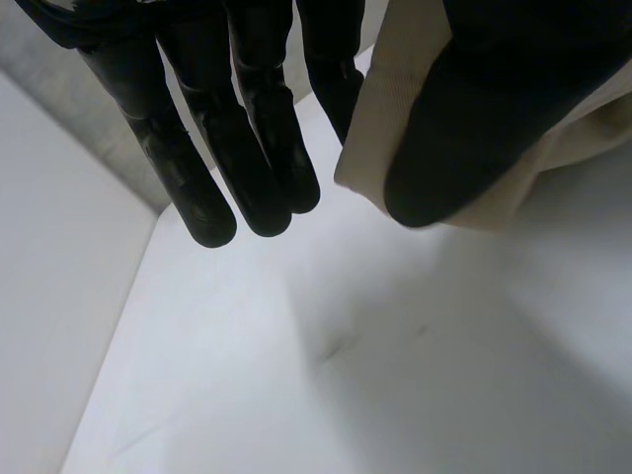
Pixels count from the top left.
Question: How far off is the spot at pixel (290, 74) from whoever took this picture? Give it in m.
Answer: 0.677

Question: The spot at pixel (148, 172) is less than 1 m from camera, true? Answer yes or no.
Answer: yes

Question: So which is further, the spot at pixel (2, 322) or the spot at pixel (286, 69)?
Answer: spot at pixel (286, 69)

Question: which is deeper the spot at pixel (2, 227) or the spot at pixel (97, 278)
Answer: spot at pixel (97, 278)

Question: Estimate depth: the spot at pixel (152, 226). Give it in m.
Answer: 0.720

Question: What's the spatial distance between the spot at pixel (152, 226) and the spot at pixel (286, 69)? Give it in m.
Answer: 0.375

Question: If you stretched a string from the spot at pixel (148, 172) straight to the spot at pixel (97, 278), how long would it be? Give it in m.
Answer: 0.268

